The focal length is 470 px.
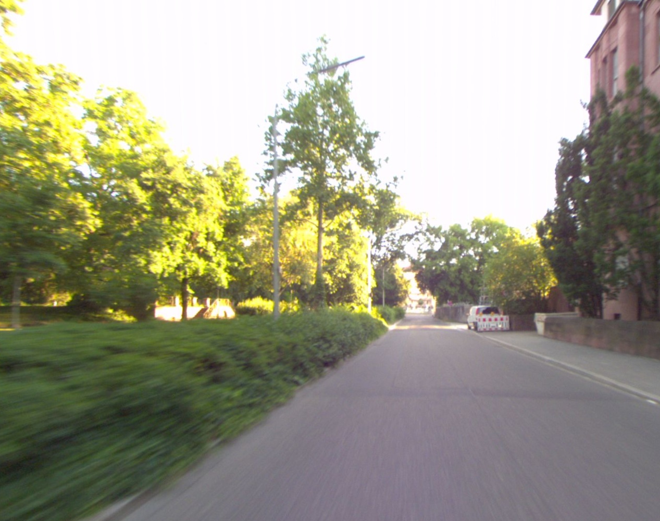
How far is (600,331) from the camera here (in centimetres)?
1589

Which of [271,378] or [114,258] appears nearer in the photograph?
[271,378]

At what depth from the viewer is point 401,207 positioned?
70.1m

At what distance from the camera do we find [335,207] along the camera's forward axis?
24.5m

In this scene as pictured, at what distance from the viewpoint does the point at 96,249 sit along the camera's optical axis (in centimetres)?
3875

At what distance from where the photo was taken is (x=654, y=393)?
7.97 meters

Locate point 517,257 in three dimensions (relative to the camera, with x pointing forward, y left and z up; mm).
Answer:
(35005, -14661, 249)

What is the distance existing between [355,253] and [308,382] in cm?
4184

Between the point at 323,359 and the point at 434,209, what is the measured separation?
6056 centimetres

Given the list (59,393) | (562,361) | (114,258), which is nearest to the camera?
(59,393)

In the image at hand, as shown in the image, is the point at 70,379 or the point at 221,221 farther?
the point at 221,221

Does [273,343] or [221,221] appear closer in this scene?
[273,343]

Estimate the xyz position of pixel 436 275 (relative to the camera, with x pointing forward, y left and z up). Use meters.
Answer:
(77.02, -18.10, -2.52)

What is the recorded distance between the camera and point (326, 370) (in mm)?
12138

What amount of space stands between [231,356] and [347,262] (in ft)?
140

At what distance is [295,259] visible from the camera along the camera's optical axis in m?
37.1

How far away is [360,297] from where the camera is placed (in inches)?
2028

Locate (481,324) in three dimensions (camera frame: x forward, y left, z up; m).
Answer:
(31.68, -10.79, -4.50)

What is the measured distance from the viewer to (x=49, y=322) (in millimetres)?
37744

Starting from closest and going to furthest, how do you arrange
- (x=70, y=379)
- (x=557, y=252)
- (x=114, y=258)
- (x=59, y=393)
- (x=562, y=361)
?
1. (x=59, y=393)
2. (x=70, y=379)
3. (x=562, y=361)
4. (x=557, y=252)
5. (x=114, y=258)

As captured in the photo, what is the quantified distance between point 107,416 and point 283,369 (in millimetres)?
4335

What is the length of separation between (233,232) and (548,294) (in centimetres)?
2445

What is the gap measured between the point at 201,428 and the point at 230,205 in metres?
31.2
